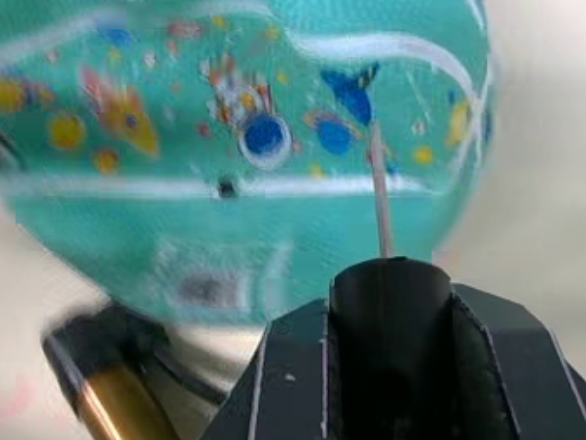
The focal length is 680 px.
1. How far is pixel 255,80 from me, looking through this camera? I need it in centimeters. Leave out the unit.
20.9
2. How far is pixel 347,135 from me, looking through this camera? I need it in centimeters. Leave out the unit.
19.7
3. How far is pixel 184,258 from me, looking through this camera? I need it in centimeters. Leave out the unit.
22.7
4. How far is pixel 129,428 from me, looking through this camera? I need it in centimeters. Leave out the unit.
24.6
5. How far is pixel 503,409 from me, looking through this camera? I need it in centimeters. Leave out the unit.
6.6
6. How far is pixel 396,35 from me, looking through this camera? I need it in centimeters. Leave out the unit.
16.6
